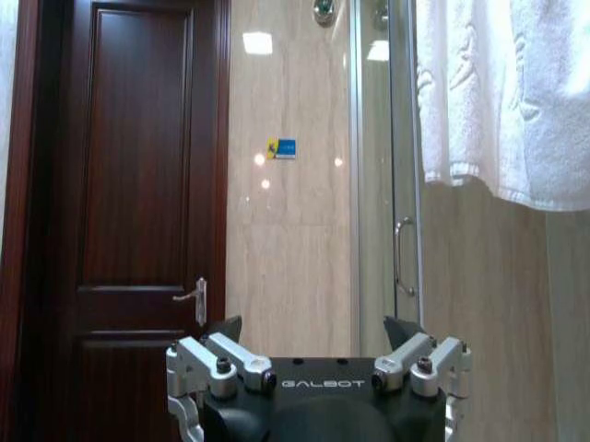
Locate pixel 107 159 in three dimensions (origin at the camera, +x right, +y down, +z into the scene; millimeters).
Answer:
(-804, -212, 1260)

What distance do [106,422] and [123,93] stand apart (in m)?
1.021

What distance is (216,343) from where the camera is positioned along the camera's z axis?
0.148m

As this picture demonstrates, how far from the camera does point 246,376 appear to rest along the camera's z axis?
0.419 feet

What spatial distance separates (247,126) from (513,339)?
1263mm

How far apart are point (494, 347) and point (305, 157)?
3.144 feet

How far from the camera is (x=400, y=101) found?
0.867 meters

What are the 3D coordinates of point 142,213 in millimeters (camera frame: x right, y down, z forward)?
(-651, -42, 1253)

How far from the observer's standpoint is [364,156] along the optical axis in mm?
1196

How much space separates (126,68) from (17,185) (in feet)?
1.754

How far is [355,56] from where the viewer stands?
126.8cm

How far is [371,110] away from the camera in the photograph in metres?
1.204

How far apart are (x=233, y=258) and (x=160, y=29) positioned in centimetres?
84.7

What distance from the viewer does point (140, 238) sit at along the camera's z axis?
1245 millimetres

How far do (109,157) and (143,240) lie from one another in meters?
0.305

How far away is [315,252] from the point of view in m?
1.192

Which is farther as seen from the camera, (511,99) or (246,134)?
(246,134)

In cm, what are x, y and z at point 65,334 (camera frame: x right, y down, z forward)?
(-93.0, 32.7, 119.3)

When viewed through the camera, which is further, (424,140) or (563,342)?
(563,342)

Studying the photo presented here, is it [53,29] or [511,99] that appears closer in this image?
[511,99]

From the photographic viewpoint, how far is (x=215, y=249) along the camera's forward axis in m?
1.144
